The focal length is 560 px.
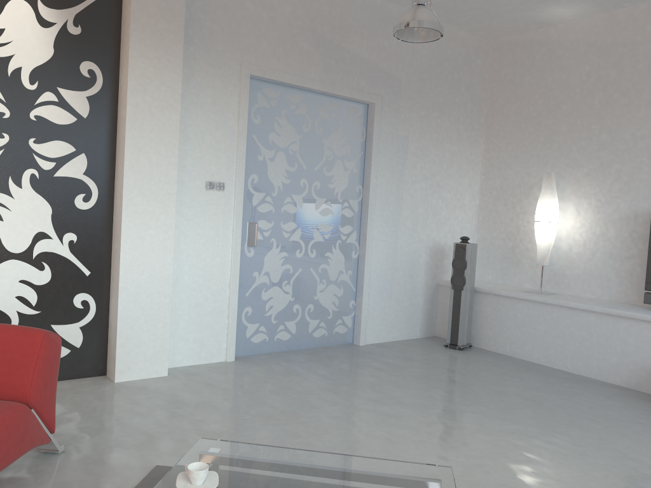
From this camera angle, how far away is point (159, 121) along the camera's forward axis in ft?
13.7

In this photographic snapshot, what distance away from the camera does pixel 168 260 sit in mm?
4289

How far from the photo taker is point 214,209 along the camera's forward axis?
4706 mm

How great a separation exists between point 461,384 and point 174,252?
2.57m

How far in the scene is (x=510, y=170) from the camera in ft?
21.2

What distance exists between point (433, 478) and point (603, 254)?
417cm

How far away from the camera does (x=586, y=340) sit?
16.8ft

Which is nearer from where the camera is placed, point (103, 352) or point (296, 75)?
point (103, 352)

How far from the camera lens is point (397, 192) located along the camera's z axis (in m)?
5.97

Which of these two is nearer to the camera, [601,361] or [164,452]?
[164,452]

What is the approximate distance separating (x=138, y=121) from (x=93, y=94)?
374mm

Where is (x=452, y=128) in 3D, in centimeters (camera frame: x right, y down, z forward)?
(145, -132, 642)

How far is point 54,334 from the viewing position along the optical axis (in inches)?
109

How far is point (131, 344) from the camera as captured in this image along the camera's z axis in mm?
4163

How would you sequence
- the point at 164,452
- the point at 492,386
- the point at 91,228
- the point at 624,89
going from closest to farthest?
the point at 164,452
the point at 91,228
the point at 492,386
the point at 624,89

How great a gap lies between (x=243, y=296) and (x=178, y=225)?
0.92 meters

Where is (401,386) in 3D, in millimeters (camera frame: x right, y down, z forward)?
(602, 1126, 4466)

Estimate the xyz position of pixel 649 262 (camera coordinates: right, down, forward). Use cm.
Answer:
(289, 17, 503)

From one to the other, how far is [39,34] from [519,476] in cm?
406

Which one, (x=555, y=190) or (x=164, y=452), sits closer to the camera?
(x=164, y=452)

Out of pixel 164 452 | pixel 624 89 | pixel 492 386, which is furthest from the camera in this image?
pixel 624 89

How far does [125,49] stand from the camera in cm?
406

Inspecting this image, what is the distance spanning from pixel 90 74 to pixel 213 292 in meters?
1.93
